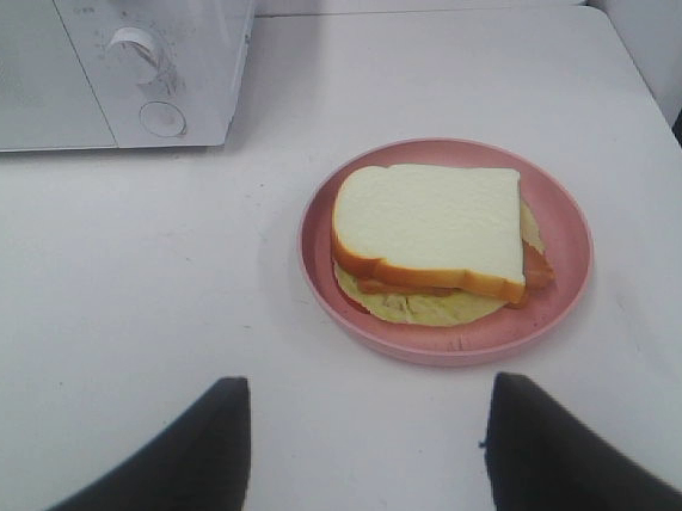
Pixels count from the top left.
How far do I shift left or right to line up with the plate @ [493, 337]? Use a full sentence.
The left/right displacement of the plate relative to the tool tip is 9.1 cm to the right.
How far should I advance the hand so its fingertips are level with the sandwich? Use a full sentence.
In the gripper's forward direction, the gap from the tips to the sandwich measures 27.2 cm.
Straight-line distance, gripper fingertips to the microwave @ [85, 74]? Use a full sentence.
The gap between the jaw tips and the microwave is about 44.3 cm.
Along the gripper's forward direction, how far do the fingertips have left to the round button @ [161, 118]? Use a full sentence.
The fingertips would draw even with the round button @ [161, 118] after a forward move of 40.9 cm.
